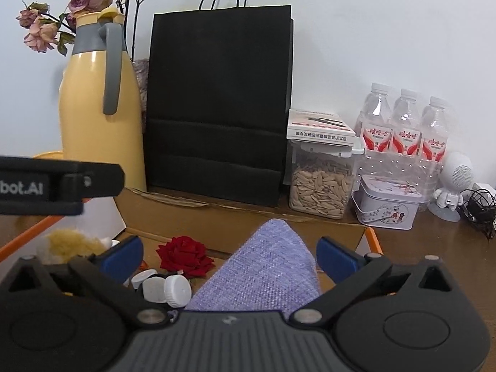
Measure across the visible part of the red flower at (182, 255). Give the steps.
Actual span ≈ 6.5 cm
Edges: (158, 247), (214, 266)
Span in the image = √((214 - 158)² + (266 - 247)²) = 59 px
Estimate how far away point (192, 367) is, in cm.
4.0
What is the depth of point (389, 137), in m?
0.416
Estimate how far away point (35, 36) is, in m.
0.345
